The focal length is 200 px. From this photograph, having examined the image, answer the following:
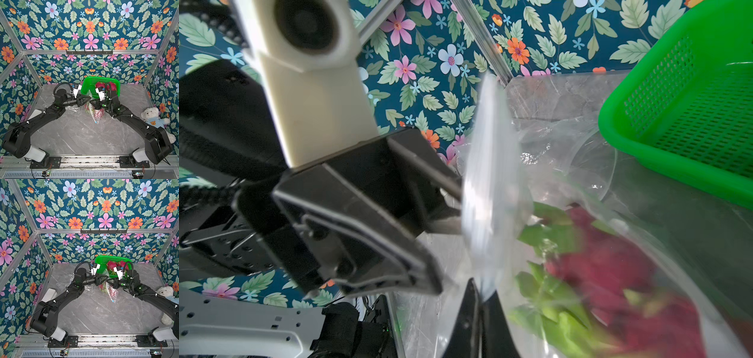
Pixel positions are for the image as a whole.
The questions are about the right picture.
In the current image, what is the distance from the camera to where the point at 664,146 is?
30.5 cm

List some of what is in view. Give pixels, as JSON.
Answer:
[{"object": "dragon fruit", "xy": [614, 272]}]

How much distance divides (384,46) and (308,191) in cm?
60.2

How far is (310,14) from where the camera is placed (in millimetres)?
86

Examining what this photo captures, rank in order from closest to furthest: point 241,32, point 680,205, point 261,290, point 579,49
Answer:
point 241,32, point 680,205, point 579,49, point 261,290

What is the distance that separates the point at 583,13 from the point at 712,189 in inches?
15.00

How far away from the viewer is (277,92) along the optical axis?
89mm

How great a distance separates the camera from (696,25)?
0.28 meters

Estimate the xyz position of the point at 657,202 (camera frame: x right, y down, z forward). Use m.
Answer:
(0.252, 0.037, 0.278)

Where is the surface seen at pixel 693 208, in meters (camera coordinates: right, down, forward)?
(0.275, 0.040, 0.253)

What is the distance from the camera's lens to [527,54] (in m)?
0.61

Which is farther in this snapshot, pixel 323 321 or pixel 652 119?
pixel 323 321

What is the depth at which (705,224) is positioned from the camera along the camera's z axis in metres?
0.24

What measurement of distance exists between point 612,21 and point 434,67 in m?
0.47

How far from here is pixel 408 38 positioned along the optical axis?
578 mm

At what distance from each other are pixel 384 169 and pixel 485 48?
677 millimetres

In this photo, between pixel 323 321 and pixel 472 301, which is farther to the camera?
pixel 323 321

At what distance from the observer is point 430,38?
1.981 feet
